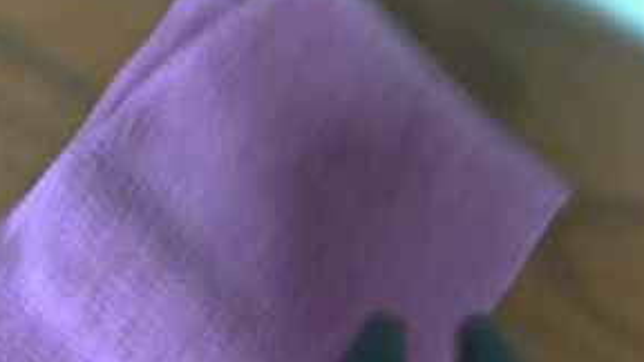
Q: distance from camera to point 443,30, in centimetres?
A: 32.3cm
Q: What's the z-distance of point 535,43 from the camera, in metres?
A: 0.331m
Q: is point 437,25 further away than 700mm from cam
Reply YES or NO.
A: NO
